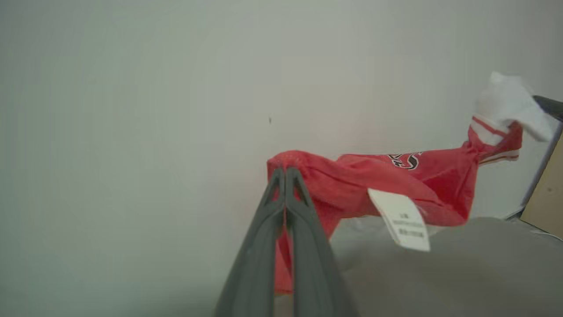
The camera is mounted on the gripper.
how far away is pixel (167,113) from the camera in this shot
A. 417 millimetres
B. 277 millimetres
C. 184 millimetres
B
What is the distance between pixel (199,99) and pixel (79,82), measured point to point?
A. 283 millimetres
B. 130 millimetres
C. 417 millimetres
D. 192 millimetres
B
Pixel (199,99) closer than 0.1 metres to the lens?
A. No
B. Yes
A
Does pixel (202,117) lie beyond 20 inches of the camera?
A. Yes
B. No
B
